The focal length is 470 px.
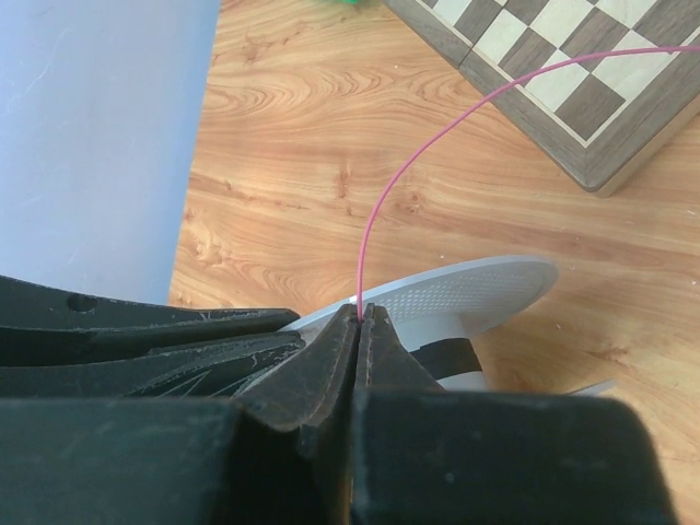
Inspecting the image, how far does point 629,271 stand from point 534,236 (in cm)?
6.6

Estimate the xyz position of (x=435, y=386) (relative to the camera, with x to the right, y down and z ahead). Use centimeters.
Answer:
(1.5, 2.1, 8.0)

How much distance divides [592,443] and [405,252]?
37.5 cm

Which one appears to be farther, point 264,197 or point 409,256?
point 264,197

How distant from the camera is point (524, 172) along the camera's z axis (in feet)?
1.09

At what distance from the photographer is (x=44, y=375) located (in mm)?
151

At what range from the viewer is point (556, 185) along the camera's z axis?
31.5 cm

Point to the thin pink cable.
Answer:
(398,174)

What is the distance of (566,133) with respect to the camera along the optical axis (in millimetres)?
288

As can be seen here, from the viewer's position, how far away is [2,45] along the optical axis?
55.1cm

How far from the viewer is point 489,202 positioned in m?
0.35

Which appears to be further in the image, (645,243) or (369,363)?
(645,243)

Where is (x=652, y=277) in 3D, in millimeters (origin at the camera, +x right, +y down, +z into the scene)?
(182, 9, 270)

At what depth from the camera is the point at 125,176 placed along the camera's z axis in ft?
2.19

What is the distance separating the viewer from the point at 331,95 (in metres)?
0.49

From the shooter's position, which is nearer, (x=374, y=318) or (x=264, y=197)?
(x=374, y=318)

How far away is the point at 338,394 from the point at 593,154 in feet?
0.86

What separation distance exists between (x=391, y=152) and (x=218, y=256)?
0.30 metres
